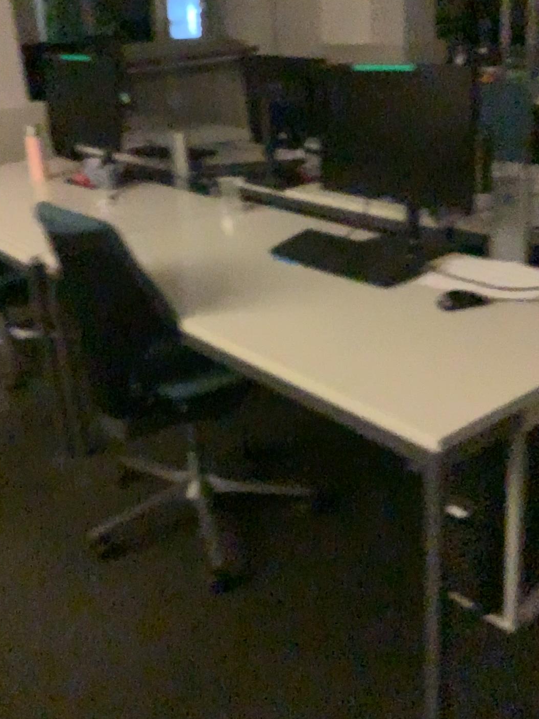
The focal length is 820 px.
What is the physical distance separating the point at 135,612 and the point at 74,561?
291mm

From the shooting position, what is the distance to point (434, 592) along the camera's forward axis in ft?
5.82

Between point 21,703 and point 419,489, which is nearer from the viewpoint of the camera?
point 21,703

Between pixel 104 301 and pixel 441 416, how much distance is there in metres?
0.87

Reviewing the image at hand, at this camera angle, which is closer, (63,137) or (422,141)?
(422,141)

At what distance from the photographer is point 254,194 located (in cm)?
300

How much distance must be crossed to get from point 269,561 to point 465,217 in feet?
3.44

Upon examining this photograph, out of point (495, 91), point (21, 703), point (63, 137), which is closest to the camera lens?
point (21, 703)

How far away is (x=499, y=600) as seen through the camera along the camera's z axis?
5.86ft

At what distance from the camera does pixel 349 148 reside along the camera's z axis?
228 cm

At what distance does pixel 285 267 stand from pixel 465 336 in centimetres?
63

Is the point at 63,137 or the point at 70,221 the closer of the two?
the point at 70,221

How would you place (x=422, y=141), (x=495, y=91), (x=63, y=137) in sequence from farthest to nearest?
(x=63, y=137), (x=495, y=91), (x=422, y=141)

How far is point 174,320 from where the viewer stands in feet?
6.47

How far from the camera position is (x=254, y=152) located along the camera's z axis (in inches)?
143

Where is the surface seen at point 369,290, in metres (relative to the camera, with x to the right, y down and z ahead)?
(0.25, -0.17, 2.04)

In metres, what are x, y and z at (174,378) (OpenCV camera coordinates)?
(-0.26, 0.05, 2.27)

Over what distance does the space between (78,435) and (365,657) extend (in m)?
1.35

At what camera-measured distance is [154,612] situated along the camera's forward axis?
2117mm

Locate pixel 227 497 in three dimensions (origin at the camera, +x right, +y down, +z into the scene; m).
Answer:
(-0.12, 0.41, 2.48)

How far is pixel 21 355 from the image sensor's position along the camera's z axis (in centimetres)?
353

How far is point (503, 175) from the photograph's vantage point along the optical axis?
2.75 meters

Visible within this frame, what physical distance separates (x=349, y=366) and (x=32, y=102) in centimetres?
323
